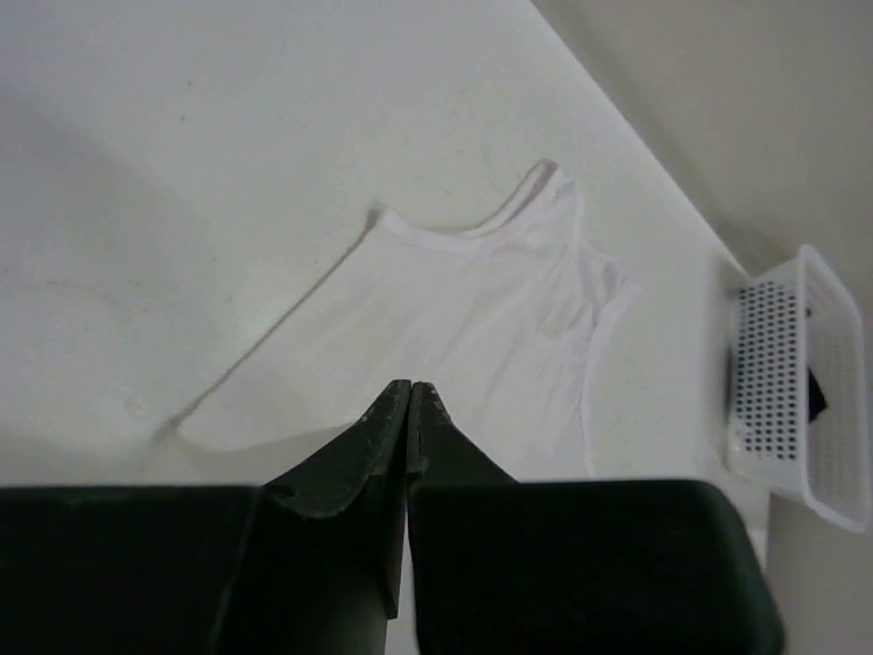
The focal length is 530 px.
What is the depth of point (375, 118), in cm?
41.2
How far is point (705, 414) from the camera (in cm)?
68.9
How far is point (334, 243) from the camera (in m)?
0.376
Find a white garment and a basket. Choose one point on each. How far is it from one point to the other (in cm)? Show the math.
White garment: at (495, 313), depth ≈ 46.8 cm
Basket: at (795, 330), depth ≈ 66.6 cm
Offset across the image ≈ 40.7 cm
Depth offset = 66.6 - 46.8 = 19.8 cm
Distance = √(offset across the image² + depth offset²) = √(40.7² + 19.8²) = 45.3 cm
